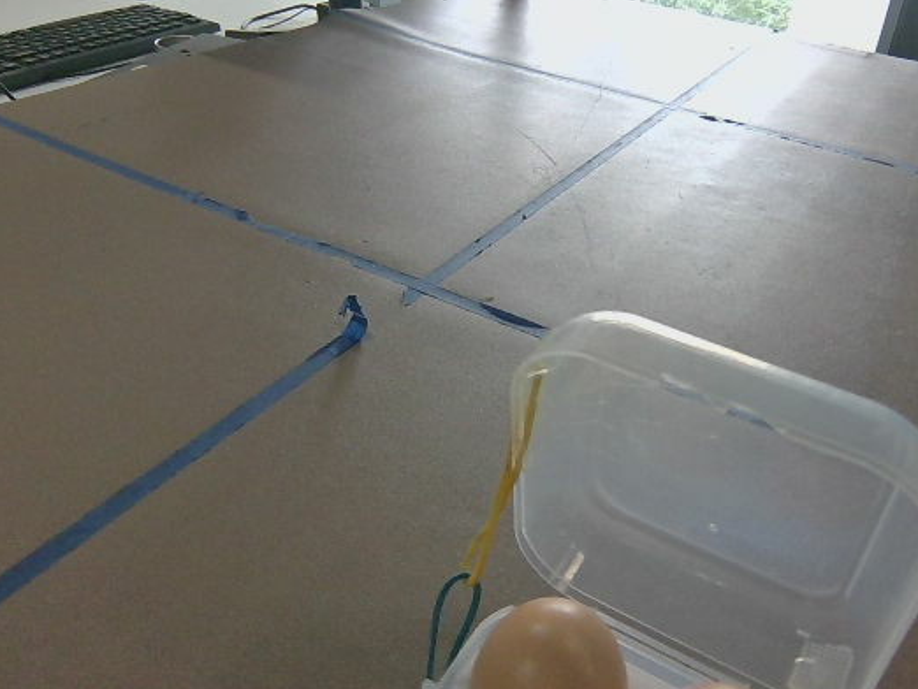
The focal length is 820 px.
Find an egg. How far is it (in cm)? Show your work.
Pixel: (549, 668)
Endpoints: (473, 664), (623, 664)
Span in the image = 623 - 473 = 150 px
Actual span ≈ 3.9 cm
Depth = focal length × actual span / span in the image = 820 × 3.9 / 150 = 21.3 cm
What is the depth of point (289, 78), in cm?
73.3
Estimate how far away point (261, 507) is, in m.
0.31
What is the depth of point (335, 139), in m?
0.62
